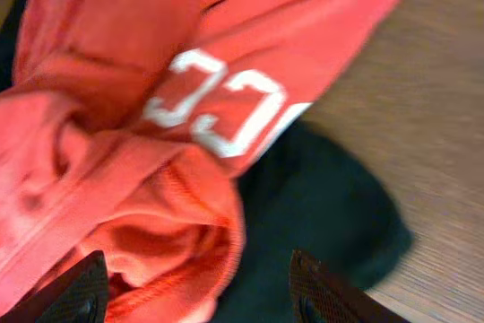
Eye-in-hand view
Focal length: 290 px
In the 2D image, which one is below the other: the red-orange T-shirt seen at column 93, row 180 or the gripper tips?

The gripper tips

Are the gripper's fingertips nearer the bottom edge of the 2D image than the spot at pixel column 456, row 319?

No

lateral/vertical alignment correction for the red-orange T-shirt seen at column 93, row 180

Left by 5.2 centimetres / up by 0.1 centimetres

